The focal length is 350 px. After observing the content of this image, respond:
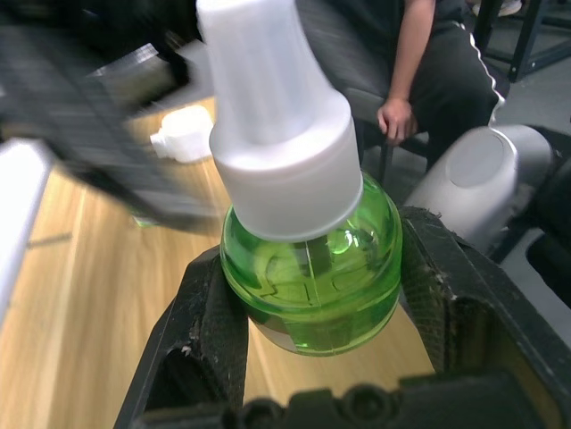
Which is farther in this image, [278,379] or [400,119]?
[400,119]

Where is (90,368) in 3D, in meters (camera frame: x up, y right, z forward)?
(-0.103, -0.130, 0.231)

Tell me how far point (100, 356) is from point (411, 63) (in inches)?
36.17

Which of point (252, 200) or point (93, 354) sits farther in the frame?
point (93, 354)

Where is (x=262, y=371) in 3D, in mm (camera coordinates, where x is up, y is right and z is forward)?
(-99, -15, 220)

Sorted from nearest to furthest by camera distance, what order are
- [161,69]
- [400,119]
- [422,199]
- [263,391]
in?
[161,69] < [263,391] < [422,199] < [400,119]

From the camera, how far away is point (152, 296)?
0.273 meters

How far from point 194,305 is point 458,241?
0.182 ft

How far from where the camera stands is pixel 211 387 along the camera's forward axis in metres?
0.065

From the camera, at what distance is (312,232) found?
65 mm

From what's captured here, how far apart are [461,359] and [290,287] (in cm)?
3.5

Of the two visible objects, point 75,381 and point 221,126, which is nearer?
point 221,126

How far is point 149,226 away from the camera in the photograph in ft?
1.100

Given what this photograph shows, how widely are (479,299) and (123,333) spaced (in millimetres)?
252

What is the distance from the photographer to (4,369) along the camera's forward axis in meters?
0.233

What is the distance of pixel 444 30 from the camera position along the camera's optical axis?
2.907 ft

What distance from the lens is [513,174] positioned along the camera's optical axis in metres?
0.271

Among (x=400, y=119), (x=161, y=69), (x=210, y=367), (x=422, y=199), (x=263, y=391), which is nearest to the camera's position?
(x=210, y=367)

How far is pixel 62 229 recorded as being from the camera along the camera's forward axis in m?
0.346

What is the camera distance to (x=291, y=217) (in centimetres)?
6.3

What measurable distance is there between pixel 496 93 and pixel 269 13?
0.988 metres

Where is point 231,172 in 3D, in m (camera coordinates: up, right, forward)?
(0.007, -0.010, 0.063)

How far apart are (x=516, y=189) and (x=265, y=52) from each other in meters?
0.290
